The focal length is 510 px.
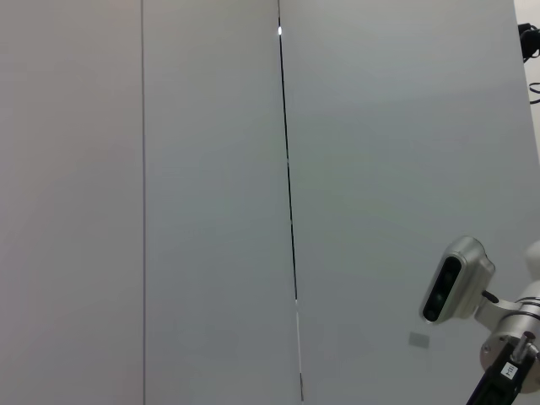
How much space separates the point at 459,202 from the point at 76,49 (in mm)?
593

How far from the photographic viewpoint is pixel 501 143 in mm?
793

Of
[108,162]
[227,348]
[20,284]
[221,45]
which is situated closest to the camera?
[20,284]

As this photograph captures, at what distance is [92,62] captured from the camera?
1.751 feet

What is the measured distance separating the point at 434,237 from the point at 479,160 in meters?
0.138

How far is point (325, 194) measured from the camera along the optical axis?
3.007 ft

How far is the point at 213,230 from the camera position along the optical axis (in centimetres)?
70.5

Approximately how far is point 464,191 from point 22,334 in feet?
2.138

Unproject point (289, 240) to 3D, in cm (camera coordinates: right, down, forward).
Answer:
(4.6, 6.4, 93.1)

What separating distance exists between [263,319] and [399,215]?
28.0 cm

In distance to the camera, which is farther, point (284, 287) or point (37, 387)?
point (284, 287)

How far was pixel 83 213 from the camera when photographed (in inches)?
19.58

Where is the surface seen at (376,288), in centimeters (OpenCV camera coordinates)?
(18.6, 14.0, 85.6)

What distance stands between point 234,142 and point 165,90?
17.3 cm

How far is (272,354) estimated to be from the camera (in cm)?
81.4

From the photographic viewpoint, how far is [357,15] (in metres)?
0.929

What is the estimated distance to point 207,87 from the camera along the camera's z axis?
74.2cm

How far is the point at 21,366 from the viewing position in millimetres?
416

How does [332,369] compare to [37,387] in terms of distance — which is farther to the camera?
[332,369]

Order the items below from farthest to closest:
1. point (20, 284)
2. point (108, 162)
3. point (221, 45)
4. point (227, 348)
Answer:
point (221, 45)
point (227, 348)
point (108, 162)
point (20, 284)

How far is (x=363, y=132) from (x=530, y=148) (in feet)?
0.850

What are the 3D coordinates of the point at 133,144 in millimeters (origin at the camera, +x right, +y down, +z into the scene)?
(-146, -67, 578)
